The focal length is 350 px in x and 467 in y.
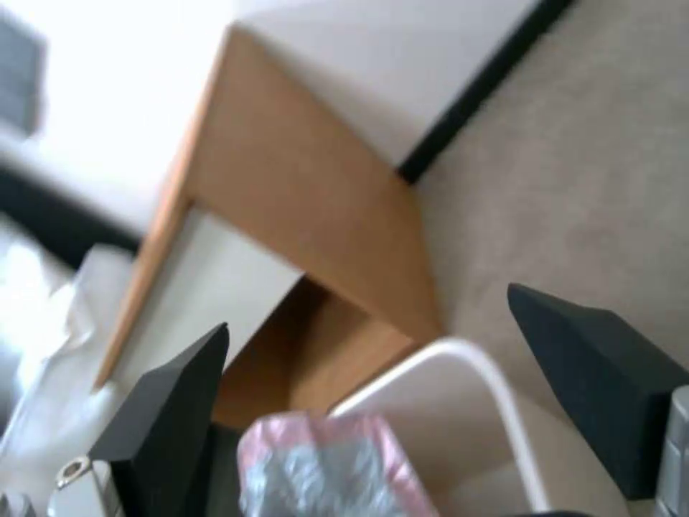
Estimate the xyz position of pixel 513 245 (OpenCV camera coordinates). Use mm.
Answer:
(259, -16, 534)

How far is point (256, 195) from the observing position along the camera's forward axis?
0.420 m

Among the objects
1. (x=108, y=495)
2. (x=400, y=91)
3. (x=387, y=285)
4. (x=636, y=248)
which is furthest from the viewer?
(x=400, y=91)

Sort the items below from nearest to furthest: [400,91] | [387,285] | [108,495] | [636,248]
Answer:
[108,495] < [636,248] < [387,285] < [400,91]

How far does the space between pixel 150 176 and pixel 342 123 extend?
418mm

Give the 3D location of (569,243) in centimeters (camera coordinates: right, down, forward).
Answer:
(30.4, -1.6, 46.9)

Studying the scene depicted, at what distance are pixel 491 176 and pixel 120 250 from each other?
79.9cm

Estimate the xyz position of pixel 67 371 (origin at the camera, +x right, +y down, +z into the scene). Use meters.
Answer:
(-0.492, 0.148, 0.608)

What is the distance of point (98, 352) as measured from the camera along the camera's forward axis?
2.118ft

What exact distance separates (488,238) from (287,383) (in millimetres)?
493

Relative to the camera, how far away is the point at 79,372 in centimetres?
61.6

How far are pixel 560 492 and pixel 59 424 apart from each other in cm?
70.8

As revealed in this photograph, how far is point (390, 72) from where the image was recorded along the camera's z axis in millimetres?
628

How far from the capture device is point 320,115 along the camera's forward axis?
61.7 cm

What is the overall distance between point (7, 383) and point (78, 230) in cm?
25.1

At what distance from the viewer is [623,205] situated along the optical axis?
431 millimetres

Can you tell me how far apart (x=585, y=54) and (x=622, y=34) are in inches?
1.83

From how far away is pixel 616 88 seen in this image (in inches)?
18.79

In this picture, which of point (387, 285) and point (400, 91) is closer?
point (387, 285)

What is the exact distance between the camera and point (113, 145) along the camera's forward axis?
0.687 metres

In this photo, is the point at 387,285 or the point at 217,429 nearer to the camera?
the point at 387,285

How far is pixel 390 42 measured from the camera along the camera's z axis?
0.596m

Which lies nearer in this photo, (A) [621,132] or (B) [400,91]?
(A) [621,132]
